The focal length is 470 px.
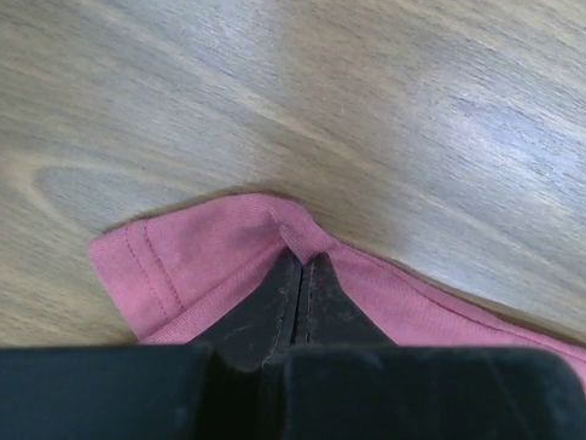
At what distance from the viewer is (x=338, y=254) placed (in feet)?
0.483

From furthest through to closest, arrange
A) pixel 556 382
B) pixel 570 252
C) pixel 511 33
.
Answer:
1. pixel 570 252
2. pixel 511 33
3. pixel 556 382

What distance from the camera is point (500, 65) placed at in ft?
0.409

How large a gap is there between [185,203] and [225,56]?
0.149ft

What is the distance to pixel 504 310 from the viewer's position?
15.3 centimetres

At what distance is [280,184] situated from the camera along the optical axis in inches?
5.59

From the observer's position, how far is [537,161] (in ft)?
0.439

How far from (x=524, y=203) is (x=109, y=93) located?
0.414ft

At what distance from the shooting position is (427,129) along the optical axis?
0.133m

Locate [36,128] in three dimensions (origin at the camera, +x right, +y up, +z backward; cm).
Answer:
(-7.4, 2.7, -14.1)

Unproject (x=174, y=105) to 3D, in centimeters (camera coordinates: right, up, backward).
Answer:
(-3.3, 3.2, -13.6)

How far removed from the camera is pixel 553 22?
0.119 m

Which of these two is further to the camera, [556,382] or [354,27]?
[354,27]

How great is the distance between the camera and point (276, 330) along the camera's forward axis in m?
0.085

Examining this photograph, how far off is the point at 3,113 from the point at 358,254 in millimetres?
112

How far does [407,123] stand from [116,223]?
0.307 feet

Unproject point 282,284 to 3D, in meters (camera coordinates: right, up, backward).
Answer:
(-0.002, -0.015, -0.111)

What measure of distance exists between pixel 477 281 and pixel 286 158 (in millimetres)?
73

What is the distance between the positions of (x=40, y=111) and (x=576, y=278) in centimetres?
17.2

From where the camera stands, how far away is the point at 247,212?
14.4 centimetres

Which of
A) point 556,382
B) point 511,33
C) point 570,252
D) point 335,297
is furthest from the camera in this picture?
point 570,252

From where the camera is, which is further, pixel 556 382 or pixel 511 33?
pixel 511 33

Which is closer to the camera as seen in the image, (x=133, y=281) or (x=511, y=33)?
(x=511, y=33)
